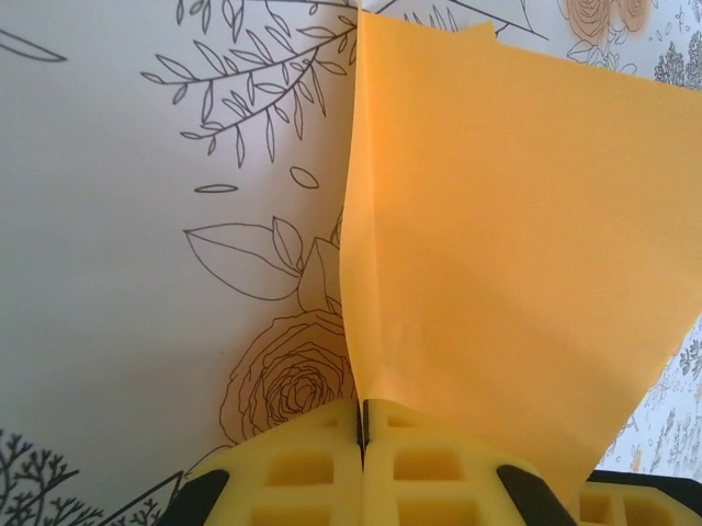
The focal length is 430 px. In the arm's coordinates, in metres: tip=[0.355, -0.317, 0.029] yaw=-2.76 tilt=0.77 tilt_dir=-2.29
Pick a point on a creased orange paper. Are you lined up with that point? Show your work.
Creased orange paper: at (522, 254)
Spot straight below the gripper: (333, 403)
Offset right in the picture ≈ 0.048 m
Offset up in the picture ≈ 0.033 m
Picture right, in the arm's axes = (cos(yaw), sin(yaw)) = (cos(-2.76), sin(-2.76)) = (-0.928, -0.372)
Picture up, in the arm's axes = (-sin(yaw), cos(yaw)) = (0.372, -0.928)
Move = offset right × picture right + offset up × picture up = 0.048 × (-0.928, -0.372) + 0.033 × (0.372, -0.928) = (-0.032, -0.048) m
Target = tip + move = (0.355, -0.317) + (-0.032, -0.048) = (0.323, -0.365) m
Length of the move = √((-0.032)² + (-0.048)²) = 0.058 m
Lined up (within 0.02 m)? 0.058 ≥ 0.02, so no
